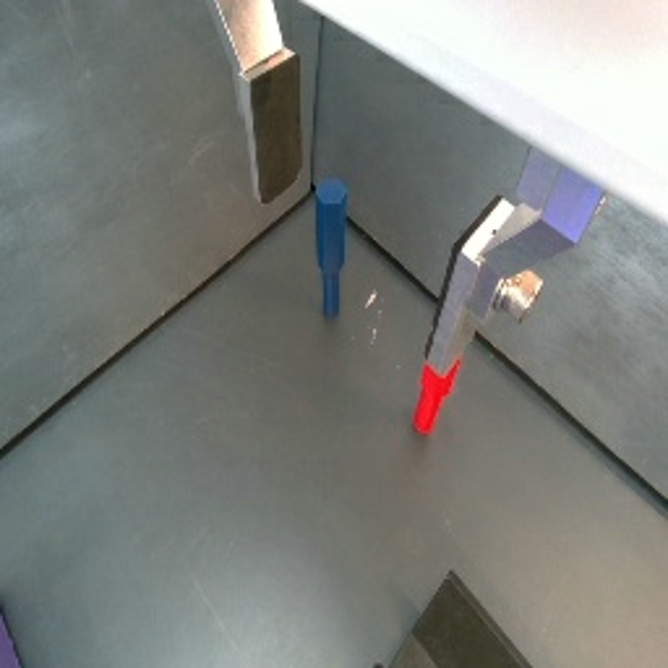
What distance separates pixel (525,387) from the camera?
=> ~33.5 cm
distance camera pixel (588,541)
=> ~28.0 cm
If you measured from the camera, how much farther would pixel (421,197) be than pixel (212,437)?
=> ~6.0 cm
Need depth of pixel (298,314) from the camera.
=> ~37.1 cm
